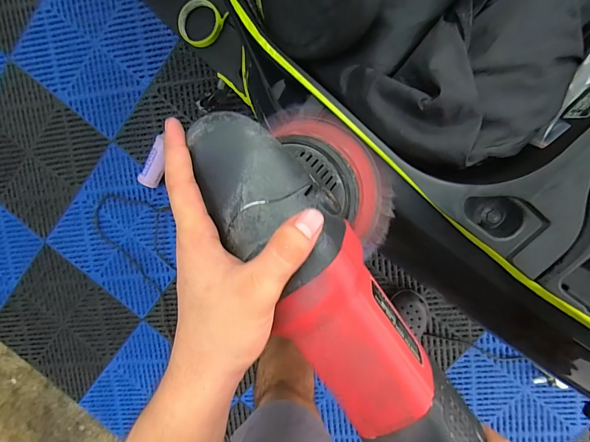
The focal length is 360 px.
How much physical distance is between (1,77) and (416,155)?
1.267m

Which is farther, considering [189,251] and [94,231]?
[94,231]

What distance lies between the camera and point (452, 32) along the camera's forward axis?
0.928 feet

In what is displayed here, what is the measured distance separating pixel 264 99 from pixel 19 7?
3.478 ft

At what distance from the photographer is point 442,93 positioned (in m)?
0.267

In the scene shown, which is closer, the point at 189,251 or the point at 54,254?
the point at 189,251

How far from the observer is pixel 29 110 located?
41.25 inches

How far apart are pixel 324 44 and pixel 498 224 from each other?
213mm

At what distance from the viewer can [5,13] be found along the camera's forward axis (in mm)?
994

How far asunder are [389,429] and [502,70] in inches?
10.47

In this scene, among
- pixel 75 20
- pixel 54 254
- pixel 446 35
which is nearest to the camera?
pixel 446 35

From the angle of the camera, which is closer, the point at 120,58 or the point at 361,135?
the point at 361,135

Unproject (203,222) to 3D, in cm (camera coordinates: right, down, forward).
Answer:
(-5.8, 0.1, 22.5)

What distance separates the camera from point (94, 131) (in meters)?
1.035

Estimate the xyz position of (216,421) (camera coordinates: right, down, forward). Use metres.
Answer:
(-0.049, 0.123, 0.224)

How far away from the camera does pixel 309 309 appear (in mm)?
217

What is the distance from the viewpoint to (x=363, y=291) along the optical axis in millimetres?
223

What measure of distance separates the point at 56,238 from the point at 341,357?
1.141 meters

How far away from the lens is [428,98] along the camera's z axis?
276mm

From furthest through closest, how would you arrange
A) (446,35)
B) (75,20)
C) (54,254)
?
(54,254) → (75,20) → (446,35)

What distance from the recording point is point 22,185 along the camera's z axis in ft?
3.528

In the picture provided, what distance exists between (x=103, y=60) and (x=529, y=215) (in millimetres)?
1115

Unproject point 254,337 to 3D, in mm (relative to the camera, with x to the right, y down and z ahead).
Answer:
(-22, 64, 197)
